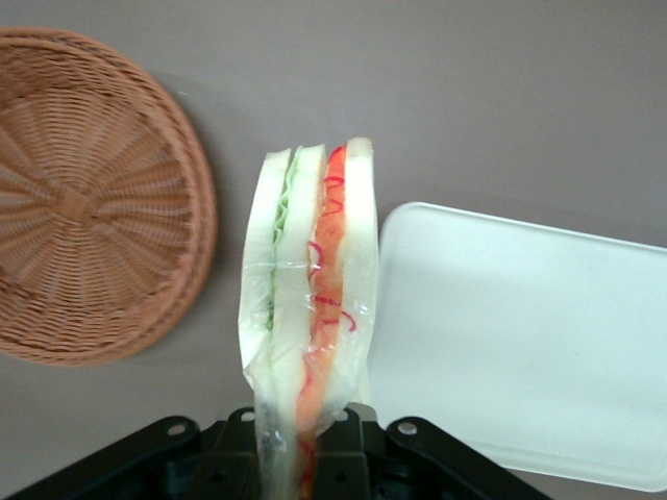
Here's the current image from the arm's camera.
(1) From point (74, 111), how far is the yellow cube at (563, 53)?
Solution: Yellow cube not visible.
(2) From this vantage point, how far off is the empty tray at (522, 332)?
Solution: 0.420 meters.
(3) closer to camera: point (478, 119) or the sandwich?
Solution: The sandwich.
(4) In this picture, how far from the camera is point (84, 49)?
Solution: 0.325 meters.
